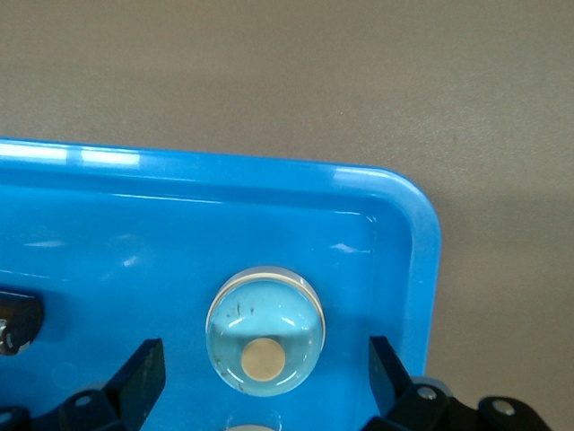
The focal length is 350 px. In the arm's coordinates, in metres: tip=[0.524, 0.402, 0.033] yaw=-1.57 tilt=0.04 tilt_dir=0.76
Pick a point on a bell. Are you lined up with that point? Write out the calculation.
Bell: at (265, 334)
Going straight down, the gripper lands at: (266, 343)
Gap right in the picture ≈ 0.000 m
Gap up in the picture ≈ 0.005 m
Picture right, in the arm's axes = (cos(yaw), sin(yaw)) = (cos(-1.57), sin(-1.57)) = (0.001, -1.000)
Picture up, in the arm's axes = (-sin(yaw), cos(yaw)) = (1.000, 0.001)
Move = gap right * picture right + gap up * picture up = 0.000 * (0.001, -1.000) + 0.005 * (1.000, 0.001) = (0.005, 0.000) m
Goal = tip + move = (0.524, 0.402) + (0.005, 0.000) = (0.529, 0.402) m
Distance to move = sqrt(0.005^2 + 0.000^2) = 0.005 m
Lined up (within 0.02 m)? 0.005 < 0.02, so yes
